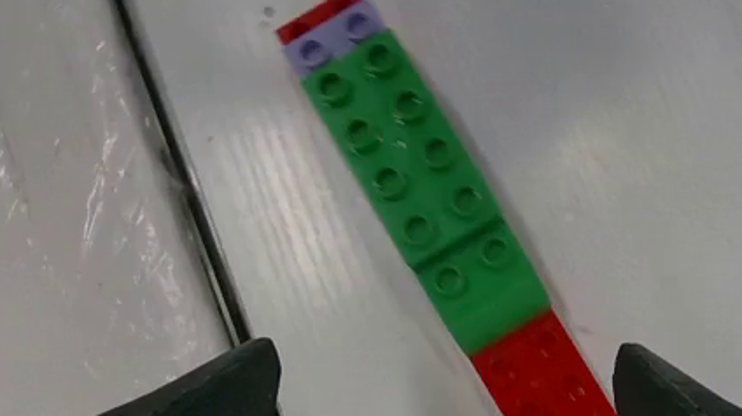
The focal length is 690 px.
If I crop a thin strip at a time from the right side, which of the green brick seen at (415, 172) or the red lego seen at (555, 408) stays in the picture longer? Answer in JSON.
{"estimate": "the green brick"}
Which of the green brick seen at (415, 172) or the red lego seen at (555, 408) would come nearer the other if slid rightward in the camera's view? Answer in JSON.
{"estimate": "the green brick"}
